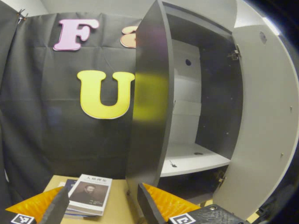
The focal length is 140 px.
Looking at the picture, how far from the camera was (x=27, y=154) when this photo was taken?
55.9 centimetres

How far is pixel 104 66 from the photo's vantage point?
0.786m

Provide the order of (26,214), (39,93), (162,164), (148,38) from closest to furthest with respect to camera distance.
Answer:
(26,214) < (162,164) < (148,38) < (39,93)

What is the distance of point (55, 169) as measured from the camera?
2.158 ft

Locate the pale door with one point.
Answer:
(262, 128)

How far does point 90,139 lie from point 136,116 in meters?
0.340

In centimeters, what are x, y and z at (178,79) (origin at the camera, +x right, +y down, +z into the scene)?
(16.4, -19.3, 71.6)

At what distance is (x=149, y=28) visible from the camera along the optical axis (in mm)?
459

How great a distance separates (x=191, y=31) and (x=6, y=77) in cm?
106.0

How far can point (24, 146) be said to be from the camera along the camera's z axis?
1.814 ft

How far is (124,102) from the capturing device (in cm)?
79.1

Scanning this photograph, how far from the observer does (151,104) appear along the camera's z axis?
0.455 metres

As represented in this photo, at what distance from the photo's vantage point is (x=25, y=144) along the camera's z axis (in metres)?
0.561

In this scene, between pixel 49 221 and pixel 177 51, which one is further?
pixel 177 51

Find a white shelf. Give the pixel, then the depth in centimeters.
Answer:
(192, 159), 53.1 centimeters

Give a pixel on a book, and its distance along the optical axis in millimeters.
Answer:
(89, 194), 462 millimeters

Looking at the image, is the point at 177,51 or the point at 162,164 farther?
the point at 177,51

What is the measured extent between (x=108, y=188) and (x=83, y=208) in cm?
18.3

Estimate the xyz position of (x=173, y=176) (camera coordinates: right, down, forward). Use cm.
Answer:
(15.7, 38.5, 68.9)

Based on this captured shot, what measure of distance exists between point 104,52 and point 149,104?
581mm
